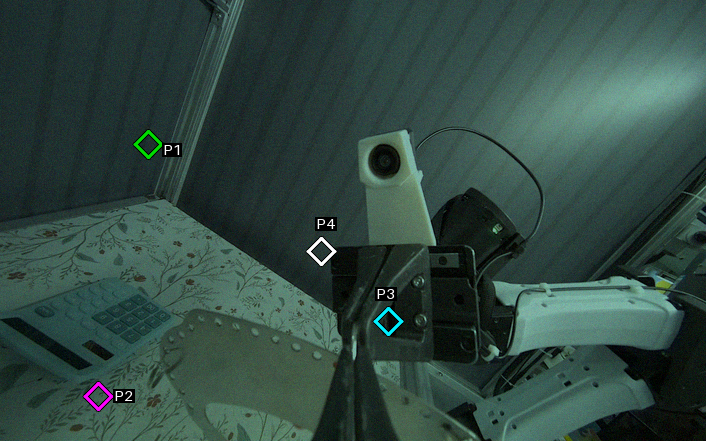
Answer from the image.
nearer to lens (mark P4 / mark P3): mark P3
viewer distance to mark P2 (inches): 11.1
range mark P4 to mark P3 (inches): 20.3
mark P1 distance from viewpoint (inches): 22.0
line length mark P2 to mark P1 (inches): 18.7
